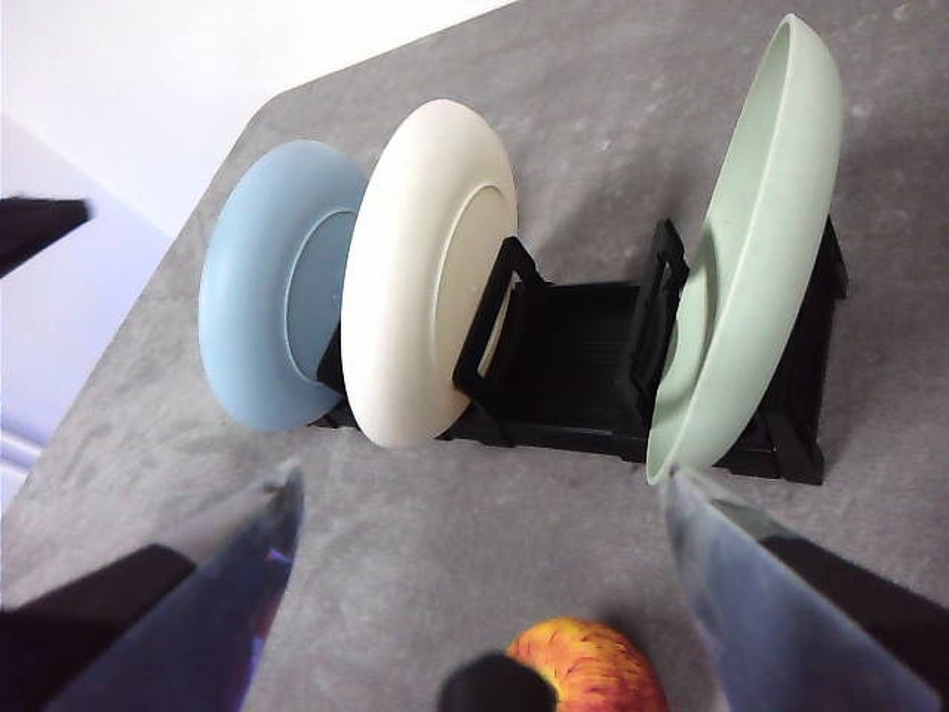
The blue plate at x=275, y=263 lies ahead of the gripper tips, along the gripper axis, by 27 centimeters.
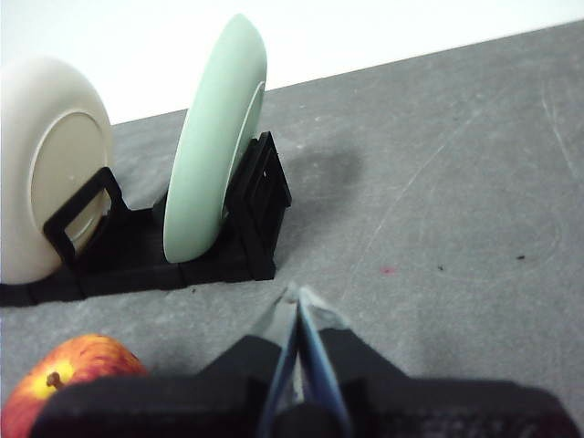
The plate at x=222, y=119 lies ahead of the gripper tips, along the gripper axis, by 14 centimeters.
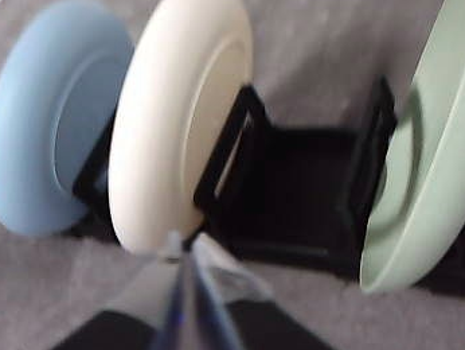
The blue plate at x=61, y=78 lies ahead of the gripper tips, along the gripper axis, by 30 centimeters.
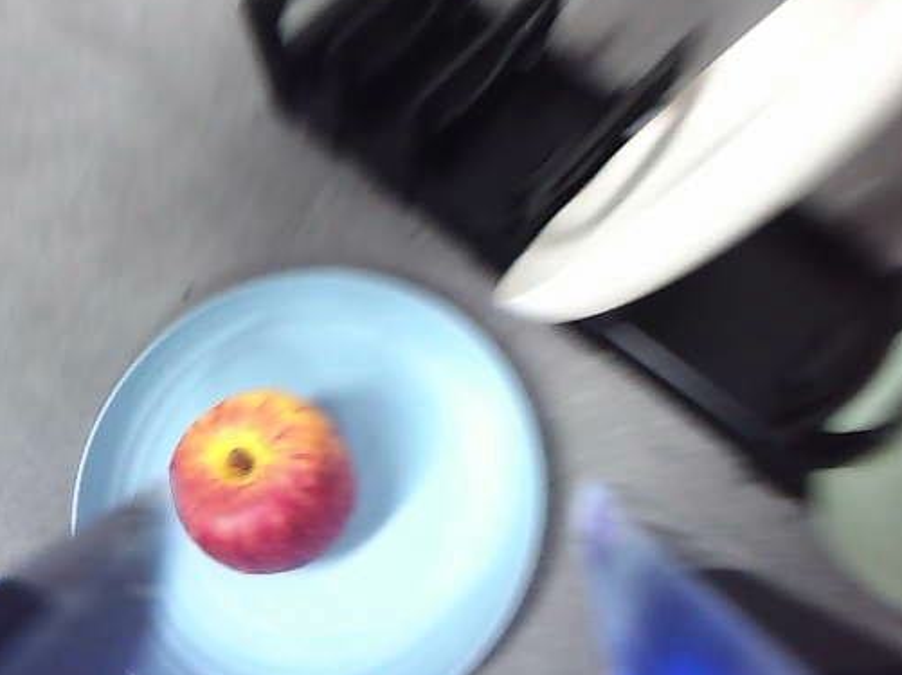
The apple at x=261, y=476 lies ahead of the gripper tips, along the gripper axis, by 15 centimeters.
